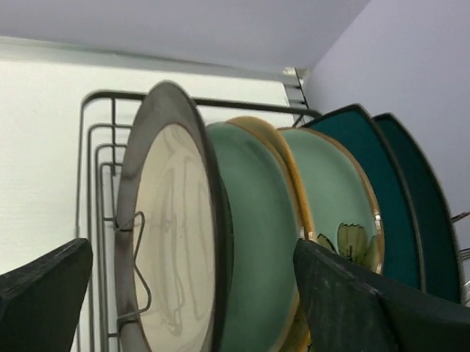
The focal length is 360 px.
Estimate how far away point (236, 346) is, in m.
0.214
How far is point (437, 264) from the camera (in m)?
0.234
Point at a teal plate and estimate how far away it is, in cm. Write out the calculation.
Location: (349, 125)
Endpoints: (335, 111), (426, 285)
Size in the image = √((426 - 335)² + (285 - 111)²) = 196 px
Physical size ≈ 14.4 cm
Depth = focal length × physical size / size in the image = 360 × 14.4 / 196 = 26.4 cm
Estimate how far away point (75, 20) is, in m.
0.441
